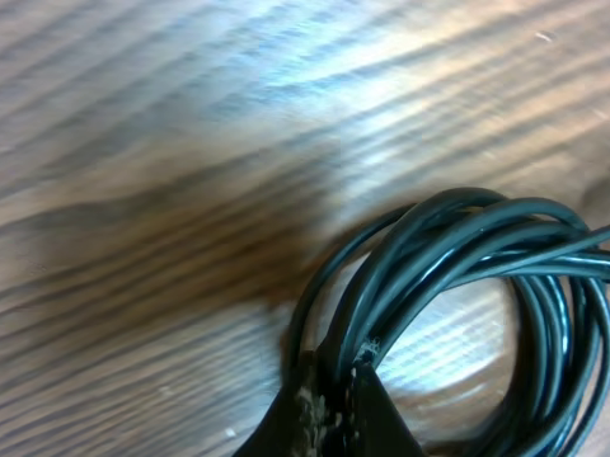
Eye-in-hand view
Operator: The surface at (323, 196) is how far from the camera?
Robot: ~11.7 centimetres
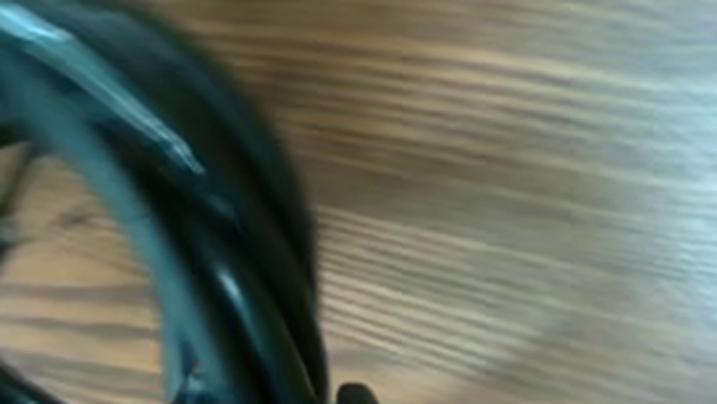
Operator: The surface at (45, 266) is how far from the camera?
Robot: ~27.2 centimetres
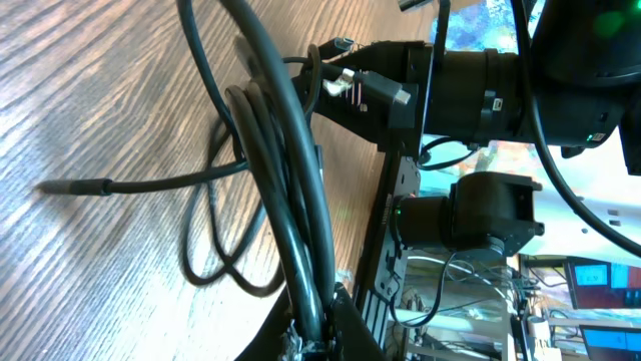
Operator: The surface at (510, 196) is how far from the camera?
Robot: ~32.3 centimetres
